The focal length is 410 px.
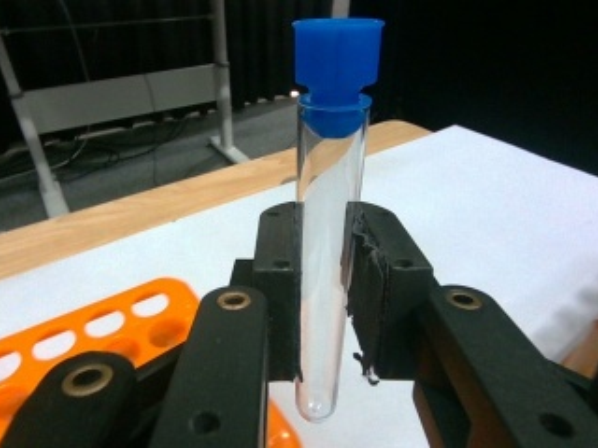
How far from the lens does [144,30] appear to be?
5.859 feet

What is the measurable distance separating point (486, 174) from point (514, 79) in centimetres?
73.9

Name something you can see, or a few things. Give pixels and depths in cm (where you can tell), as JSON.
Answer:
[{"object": "clear test tube", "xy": [326, 252]}, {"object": "blue cap", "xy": [337, 64], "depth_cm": 6.0}]

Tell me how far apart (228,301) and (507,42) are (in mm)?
1168

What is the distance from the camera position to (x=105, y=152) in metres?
1.850

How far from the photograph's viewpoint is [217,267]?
298mm

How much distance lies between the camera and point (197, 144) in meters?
1.945

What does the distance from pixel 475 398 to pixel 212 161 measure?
1820 mm

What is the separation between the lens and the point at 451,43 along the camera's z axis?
45.70 inches

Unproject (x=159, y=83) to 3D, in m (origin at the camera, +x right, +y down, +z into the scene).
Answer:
(-0.546, -0.552, 1.568)

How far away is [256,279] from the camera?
0.080m

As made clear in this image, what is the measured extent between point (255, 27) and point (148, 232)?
2.108 metres

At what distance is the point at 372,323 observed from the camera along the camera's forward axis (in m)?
0.083

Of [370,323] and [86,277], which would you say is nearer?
[370,323]

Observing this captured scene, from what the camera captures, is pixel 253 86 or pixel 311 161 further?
pixel 253 86

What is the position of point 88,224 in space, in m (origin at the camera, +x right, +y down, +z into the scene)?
(-0.194, 0.001, 0.367)

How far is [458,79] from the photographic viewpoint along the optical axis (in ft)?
3.864

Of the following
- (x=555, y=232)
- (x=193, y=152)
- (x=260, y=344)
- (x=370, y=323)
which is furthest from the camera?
(x=193, y=152)
